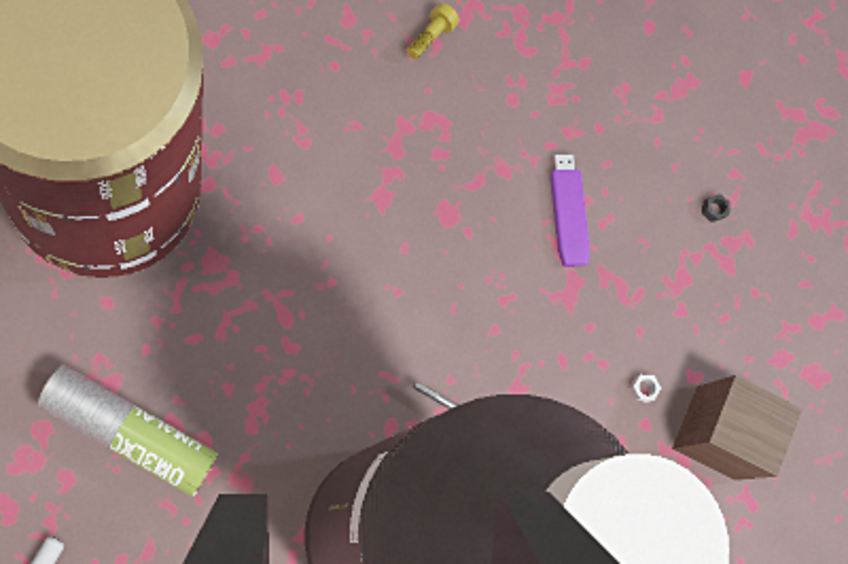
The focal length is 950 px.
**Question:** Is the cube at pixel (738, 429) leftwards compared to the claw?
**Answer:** No.

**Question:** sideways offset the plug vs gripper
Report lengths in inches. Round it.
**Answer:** Right 4 inches.

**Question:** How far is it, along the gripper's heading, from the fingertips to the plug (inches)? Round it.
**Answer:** 11 inches.

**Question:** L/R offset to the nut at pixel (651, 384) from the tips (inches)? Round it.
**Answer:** Right 5 inches.

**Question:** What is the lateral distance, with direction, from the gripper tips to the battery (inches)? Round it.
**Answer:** Left 3 inches.

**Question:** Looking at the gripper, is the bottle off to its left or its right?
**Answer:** Right.

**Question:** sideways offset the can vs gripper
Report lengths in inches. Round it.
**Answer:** Left 3 inches.

